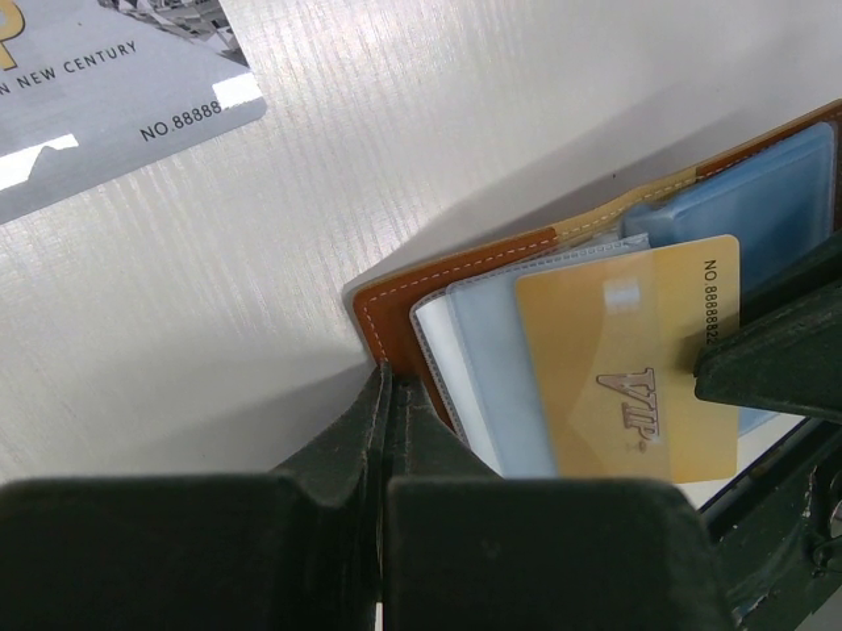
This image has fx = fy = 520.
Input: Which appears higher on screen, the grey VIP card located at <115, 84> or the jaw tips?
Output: The grey VIP card located at <115, 84>.
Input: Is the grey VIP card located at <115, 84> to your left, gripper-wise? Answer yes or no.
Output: Yes.
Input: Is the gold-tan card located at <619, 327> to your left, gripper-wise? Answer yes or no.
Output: No.
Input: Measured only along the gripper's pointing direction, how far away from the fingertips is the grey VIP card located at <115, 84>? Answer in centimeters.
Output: Approximately 2.5 centimeters.
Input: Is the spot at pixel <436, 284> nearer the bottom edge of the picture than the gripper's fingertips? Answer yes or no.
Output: No.
